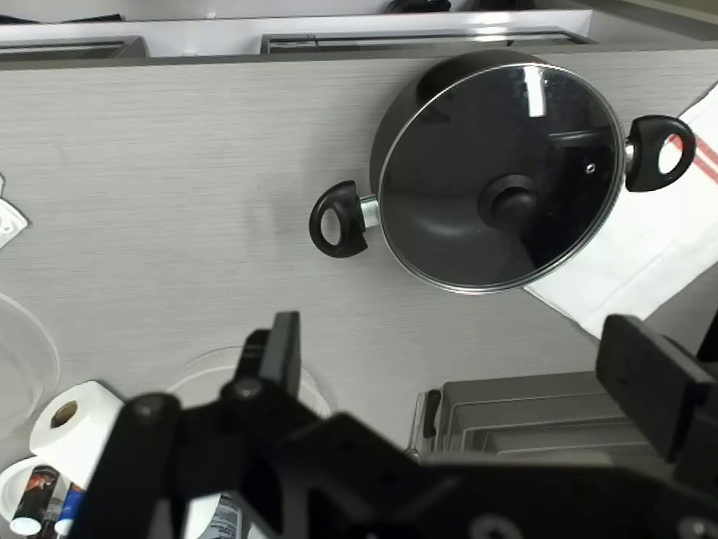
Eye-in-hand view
Need depth of the lid at (502, 178) from the camera.
[A] 174mm [B] 299mm [C] 881mm [D] 513mm
D
Would the lid at (502, 178) go between two walls 100mm apart?
[A] No [B] Yes
A
Guess how far the towel at (674, 227) is from the lens.
[A] 355mm [B] 720mm
B
